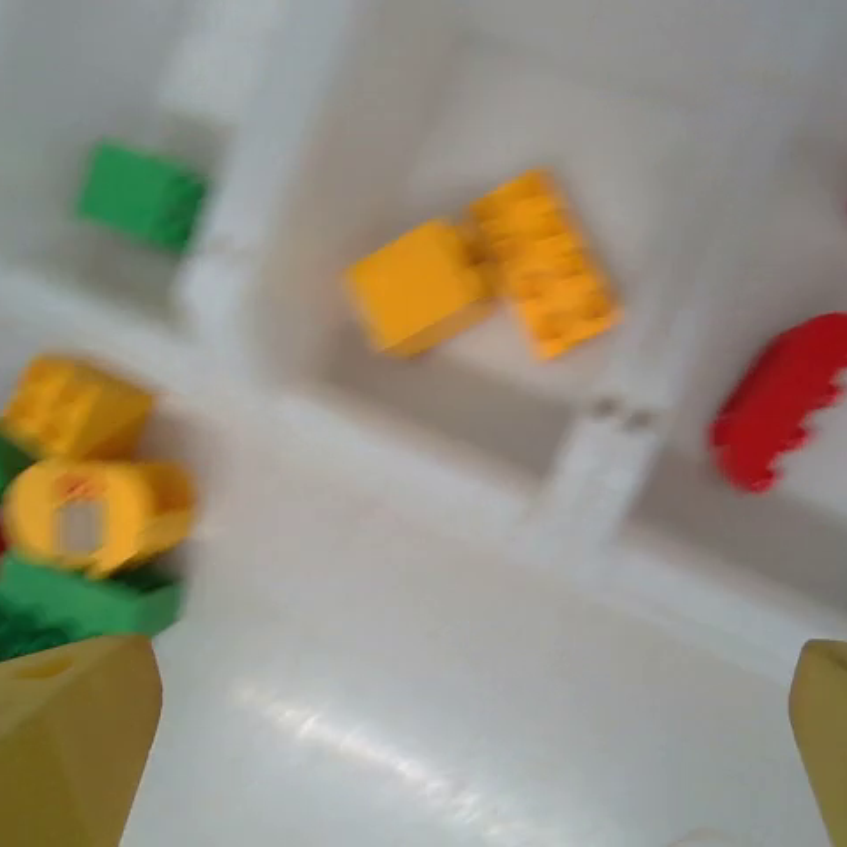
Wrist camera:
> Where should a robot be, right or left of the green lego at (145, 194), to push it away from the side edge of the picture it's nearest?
left
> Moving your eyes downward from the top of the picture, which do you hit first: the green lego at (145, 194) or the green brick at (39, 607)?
the green lego
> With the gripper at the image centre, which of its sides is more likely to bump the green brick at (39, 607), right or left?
left
